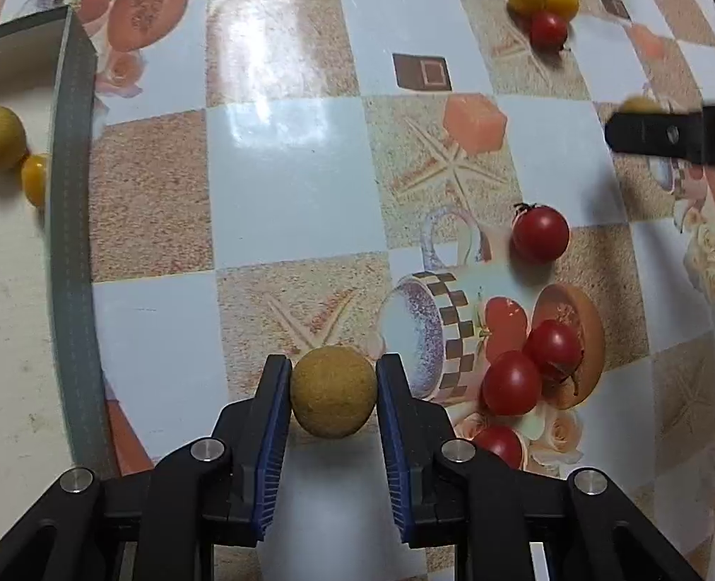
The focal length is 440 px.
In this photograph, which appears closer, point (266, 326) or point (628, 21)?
point (266, 326)

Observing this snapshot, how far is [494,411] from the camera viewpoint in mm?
151

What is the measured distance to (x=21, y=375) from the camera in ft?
0.419

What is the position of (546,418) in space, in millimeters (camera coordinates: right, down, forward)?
(79, 54, 164)

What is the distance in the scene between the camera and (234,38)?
6.34 inches

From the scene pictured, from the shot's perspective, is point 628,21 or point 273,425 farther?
point 628,21

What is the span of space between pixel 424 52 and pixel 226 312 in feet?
0.465

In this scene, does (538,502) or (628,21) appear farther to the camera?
(628,21)

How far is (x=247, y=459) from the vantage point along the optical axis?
3.10 inches

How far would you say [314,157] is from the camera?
0.527ft

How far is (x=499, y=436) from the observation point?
14.6 centimetres

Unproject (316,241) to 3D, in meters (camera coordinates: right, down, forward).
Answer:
(-0.015, -0.018, 0.157)

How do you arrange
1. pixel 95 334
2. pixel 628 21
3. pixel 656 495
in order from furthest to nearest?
pixel 628 21 → pixel 656 495 → pixel 95 334

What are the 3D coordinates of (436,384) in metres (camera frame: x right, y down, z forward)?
(0.030, 0.035, 0.159)

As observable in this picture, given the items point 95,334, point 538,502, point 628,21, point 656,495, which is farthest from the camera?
point 628,21

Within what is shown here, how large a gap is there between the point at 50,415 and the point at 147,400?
1.62 inches

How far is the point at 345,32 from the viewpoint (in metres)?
0.170

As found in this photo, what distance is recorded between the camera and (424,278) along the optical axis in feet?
0.533

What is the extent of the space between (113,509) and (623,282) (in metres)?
0.209

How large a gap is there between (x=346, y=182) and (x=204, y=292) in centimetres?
6.7

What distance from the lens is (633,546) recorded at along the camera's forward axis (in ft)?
0.175

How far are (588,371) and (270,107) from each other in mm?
174

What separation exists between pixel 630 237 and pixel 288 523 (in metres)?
0.196
